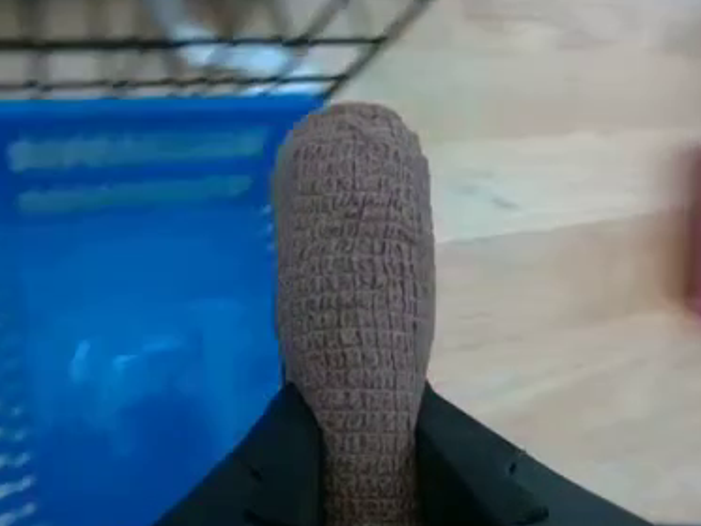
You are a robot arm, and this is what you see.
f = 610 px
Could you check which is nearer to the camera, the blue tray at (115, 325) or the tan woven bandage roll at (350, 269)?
the tan woven bandage roll

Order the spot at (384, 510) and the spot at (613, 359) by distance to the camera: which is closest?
the spot at (384, 510)

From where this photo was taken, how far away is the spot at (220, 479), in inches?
2.6 inches

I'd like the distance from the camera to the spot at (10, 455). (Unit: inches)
6.7 inches

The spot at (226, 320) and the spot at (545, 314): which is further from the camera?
the spot at (545, 314)

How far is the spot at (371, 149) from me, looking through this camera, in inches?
3.9 inches

